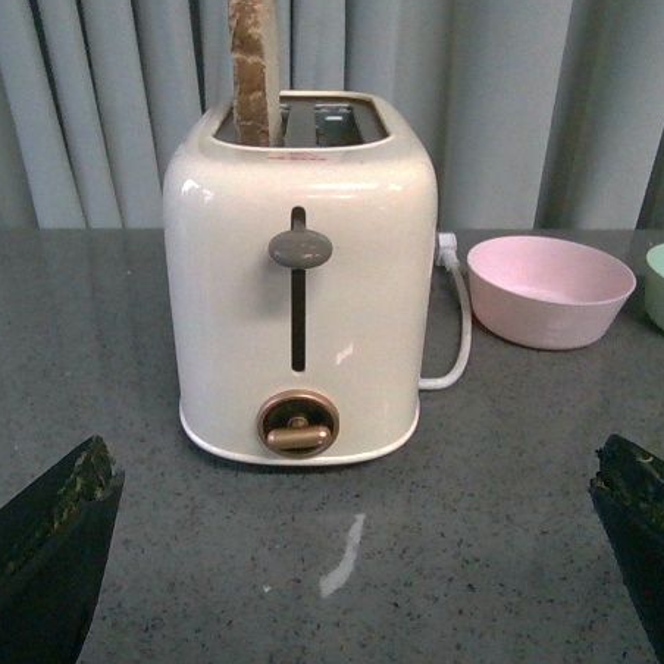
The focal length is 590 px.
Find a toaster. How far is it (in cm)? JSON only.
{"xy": [300, 240], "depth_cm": 22.2}
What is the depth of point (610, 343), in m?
0.425
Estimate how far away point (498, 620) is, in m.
0.239
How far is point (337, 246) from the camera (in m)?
0.240
